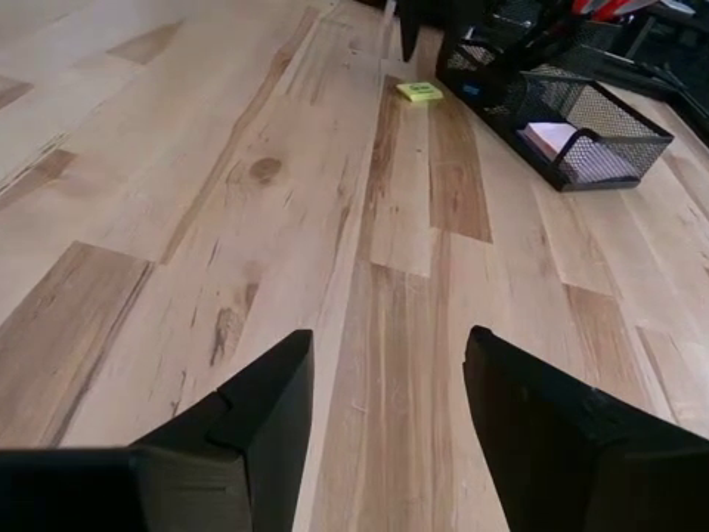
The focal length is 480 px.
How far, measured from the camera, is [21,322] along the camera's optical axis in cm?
18.6

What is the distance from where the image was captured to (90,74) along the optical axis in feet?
1.083

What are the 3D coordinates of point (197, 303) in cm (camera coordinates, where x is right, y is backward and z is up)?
(-7.1, -21.6, -1.7)

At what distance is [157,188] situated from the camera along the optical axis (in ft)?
0.866

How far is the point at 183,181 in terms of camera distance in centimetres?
27.5

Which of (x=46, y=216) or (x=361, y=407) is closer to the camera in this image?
(x=361, y=407)

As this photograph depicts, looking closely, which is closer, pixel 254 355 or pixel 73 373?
pixel 73 373

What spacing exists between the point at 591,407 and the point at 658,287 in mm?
315

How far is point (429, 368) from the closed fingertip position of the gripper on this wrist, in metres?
0.123

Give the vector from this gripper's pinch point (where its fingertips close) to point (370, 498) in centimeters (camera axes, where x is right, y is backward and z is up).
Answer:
(-0.4, -6.6, -6.7)

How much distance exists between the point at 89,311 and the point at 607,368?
0.845 ft

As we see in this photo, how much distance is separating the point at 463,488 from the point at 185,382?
0.117 metres

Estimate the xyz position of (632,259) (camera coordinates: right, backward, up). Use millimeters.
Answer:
(202, -347, 5)

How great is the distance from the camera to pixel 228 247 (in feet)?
0.807

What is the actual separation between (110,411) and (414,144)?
29.2 cm

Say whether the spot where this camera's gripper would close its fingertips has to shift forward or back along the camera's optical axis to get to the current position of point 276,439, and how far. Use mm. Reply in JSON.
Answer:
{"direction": "back", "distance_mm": 39}

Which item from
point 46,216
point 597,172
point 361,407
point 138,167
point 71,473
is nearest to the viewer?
point 71,473

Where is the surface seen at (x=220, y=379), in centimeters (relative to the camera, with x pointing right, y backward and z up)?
(-5.4, -19.2, -4.6)

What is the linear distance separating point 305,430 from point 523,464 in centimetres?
3.9

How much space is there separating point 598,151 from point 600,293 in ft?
0.463

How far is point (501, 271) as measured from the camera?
295mm

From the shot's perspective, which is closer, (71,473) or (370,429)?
(71,473)

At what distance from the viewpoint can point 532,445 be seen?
74 millimetres

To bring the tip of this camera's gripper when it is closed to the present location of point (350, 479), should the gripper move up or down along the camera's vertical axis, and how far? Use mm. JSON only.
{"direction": "down", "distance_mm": 61}

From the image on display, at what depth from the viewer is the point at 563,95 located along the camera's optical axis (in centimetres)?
46.3

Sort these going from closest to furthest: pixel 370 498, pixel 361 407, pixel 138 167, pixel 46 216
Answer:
pixel 370 498 < pixel 361 407 < pixel 46 216 < pixel 138 167

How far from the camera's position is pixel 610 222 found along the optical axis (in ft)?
1.244
